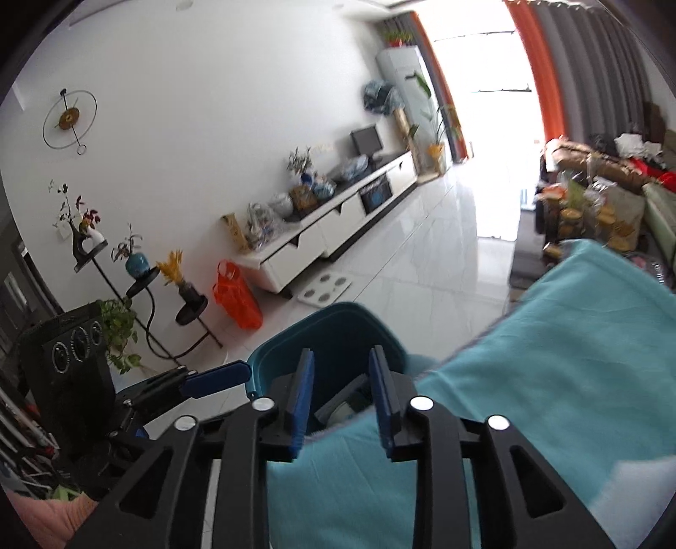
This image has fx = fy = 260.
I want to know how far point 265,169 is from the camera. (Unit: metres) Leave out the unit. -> 1.70
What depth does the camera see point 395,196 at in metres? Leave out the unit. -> 2.27
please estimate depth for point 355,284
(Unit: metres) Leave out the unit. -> 1.58
